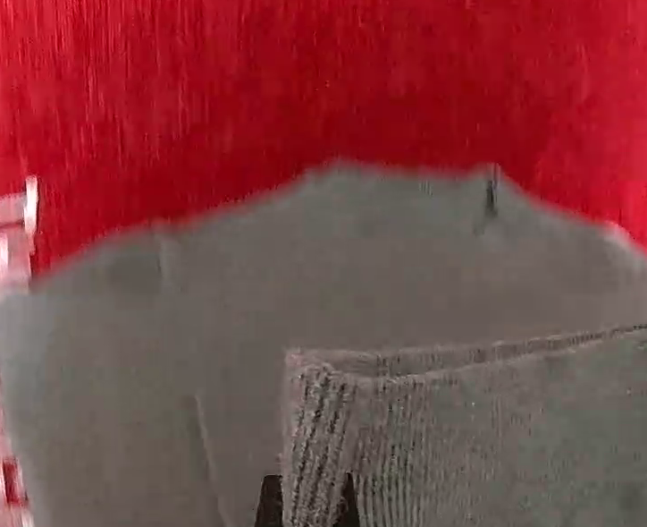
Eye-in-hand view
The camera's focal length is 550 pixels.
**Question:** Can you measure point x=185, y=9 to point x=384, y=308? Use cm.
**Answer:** 19 centimetres

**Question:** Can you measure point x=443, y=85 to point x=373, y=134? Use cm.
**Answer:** 5 centimetres

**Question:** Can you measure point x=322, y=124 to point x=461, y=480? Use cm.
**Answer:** 23 centimetres

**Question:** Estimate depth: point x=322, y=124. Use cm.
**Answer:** 32 centimetres

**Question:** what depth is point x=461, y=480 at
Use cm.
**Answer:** 13 centimetres

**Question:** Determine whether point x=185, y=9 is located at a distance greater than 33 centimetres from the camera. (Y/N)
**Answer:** N

